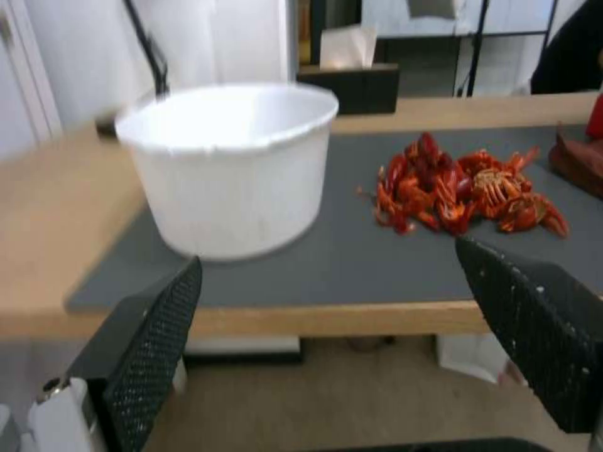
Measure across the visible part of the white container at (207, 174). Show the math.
Actual size ≈ 16.9 cm
Opposite edges: (142, 185), (326, 156)
Size in pixels = √((326 − 142)² + (185 − 156)²) = 186 px
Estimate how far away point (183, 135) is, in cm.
39.3
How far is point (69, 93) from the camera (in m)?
0.871
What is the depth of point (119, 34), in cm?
81.1
